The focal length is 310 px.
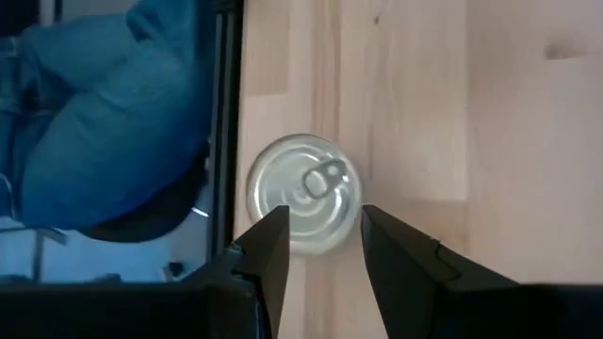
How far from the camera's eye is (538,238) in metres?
0.199

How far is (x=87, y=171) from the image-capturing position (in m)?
0.426

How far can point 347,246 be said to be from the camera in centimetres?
24.3

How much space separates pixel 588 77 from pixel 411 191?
0.429ft

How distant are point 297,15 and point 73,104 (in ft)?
1.107

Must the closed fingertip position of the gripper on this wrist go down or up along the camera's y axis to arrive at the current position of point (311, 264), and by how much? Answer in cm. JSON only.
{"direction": "down", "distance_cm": 6.0}

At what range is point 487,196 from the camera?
211 millimetres

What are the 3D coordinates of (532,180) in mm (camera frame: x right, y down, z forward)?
(156, 7, 202)

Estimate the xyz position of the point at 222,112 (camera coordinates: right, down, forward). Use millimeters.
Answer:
(-73, -55, 296)

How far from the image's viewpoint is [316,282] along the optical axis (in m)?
0.251

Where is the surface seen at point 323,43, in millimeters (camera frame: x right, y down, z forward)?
(21, -107, 260)

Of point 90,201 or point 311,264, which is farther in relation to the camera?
point 90,201

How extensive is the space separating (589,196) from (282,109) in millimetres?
224

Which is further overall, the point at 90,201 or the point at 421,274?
the point at 90,201

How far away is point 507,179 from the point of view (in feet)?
0.679

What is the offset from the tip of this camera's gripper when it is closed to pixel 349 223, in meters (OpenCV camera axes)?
(0.023, 0.017, 0.093)

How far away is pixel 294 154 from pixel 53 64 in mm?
469

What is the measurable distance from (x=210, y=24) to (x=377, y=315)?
30.3cm

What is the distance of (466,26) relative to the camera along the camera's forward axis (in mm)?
221

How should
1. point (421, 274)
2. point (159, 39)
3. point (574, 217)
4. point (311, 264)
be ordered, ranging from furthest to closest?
point (159, 39) > point (311, 264) > point (574, 217) > point (421, 274)

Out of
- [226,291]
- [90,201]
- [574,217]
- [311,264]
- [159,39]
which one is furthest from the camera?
[90,201]

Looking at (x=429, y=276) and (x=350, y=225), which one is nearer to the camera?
(x=429, y=276)

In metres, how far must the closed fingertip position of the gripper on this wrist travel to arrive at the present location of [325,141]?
0.107

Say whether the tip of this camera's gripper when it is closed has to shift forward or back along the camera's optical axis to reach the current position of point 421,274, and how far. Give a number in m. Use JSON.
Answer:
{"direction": "back", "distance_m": 0.039}

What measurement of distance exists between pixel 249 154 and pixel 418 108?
148mm

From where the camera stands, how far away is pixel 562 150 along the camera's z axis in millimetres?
197

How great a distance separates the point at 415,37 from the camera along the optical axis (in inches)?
9.19
